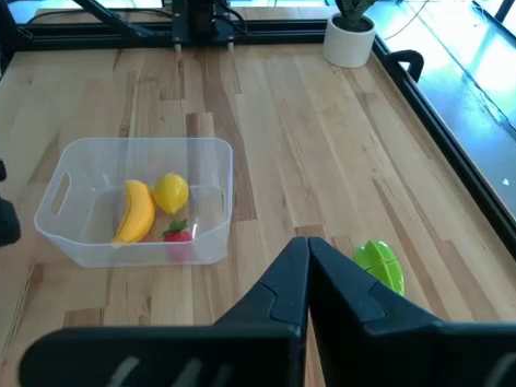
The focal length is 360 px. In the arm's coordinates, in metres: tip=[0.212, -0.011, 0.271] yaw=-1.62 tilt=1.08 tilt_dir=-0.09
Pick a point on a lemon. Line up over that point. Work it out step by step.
Lemon: pixel (173, 192)
Spot straight below the gripper: below the picture
Gap right in the picture ~ -0.121 m
Gap up in the picture ~ 0.231 m
Picture right, in the arm's axes = (cos(yaw), sin(yaw)) = (cos(-1.62), sin(-1.62)) = (-0.049, -0.999)
Picture up, in the arm's axes = (-sin(yaw), cos(yaw)) = (0.999, -0.049)
Move = gap right * picture right + gap up * picture up = -0.121 * (-0.049, -0.999) + 0.231 * (0.999, -0.049) = (0.237, 0.110) m
New position = tip + move = (0.212, -0.011) + (0.237, 0.110) = (0.449, 0.099) m
Length of the move = sqrt(0.237**2 + 0.110**2) = 0.261 m
Lined up already (within 0.02 m)? 0.261 >= 0.02, so no
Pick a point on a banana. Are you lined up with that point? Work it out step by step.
Banana: pixel (136, 213)
Spot straight below the gripper: below the picture
Gap right in the picture ~ -0.160 m
Gap up in the picture ~ 0.201 m
Picture right, in the arm's axes = (cos(yaw), sin(yaw)) = (cos(-1.62), sin(-1.62)) = (-0.049, -0.999)
Picture up, in the arm's axes = (-sin(yaw), cos(yaw)) = (0.999, -0.049)
Move = gap right * picture right + gap up * picture up = -0.160 * (-0.049, -0.999) + 0.201 * (0.999, -0.049) = (0.209, 0.150) m
New position = tip + move = (0.212, -0.011) + (0.209, 0.150) = (0.421, 0.139) m
Length of the move = sqrt(0.209**2 + 0.150**2) = 0.257 m
Lined up (within 0.02 m)? 0.257 >= 0.02, so no
